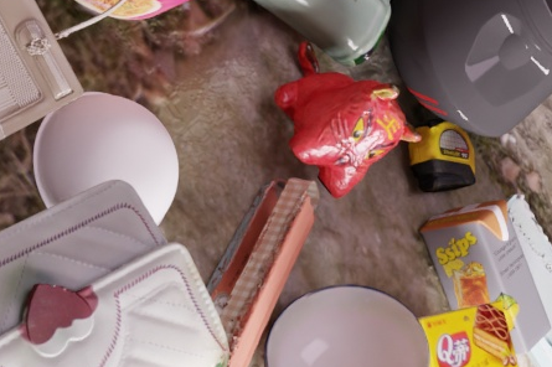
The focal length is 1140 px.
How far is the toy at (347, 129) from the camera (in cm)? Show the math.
Edge pixels: (298, 45), (381, 159)
Real span ≈ 11.1 cm
Span in the image = √((381 - 298)² + (159 - 45)²) = 141 px
Distance = focal length · real span / span in the image = 1140 · 11.1 / 141 = 89.7 cm
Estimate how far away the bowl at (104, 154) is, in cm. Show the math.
Edge pixels: (32, 159), (178, 159)
Real span ≈ 9.8 cm
Span in the image = 178 - 32 = 146 px
Distance = focal length · real span / span in the image = 1140 · 9.8 / 146 = 76.5 cm
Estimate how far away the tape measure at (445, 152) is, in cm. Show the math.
Edge pixels: (442, 121), (442, 191)
Real span ≈ 6.2 cm
Span in the image = 191 - 121 = 70 px
Distance = focal length · real span / span in the image = 1140 · 6.2 / 70 = 101.0 cm
